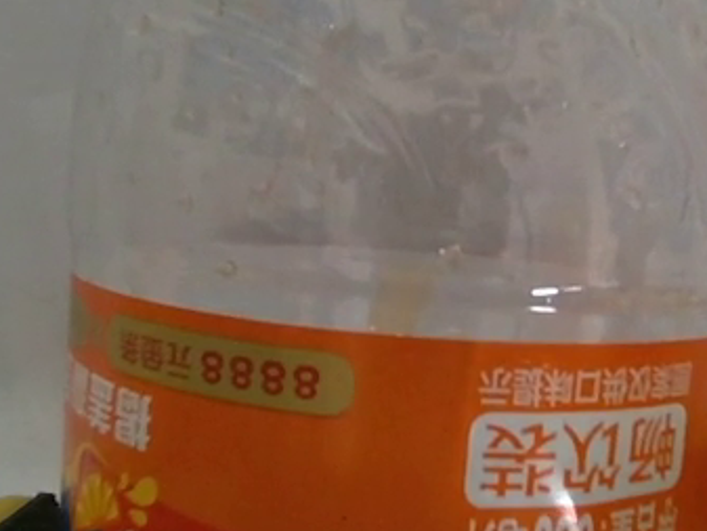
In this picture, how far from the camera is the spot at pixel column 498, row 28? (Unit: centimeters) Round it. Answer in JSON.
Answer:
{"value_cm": 12}
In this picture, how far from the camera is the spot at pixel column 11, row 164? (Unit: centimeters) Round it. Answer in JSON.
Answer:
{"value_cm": 13}
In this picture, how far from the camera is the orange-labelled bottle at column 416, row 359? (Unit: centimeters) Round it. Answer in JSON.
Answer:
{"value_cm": 6}
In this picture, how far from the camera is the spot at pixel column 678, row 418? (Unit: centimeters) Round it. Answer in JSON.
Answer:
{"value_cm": 6}
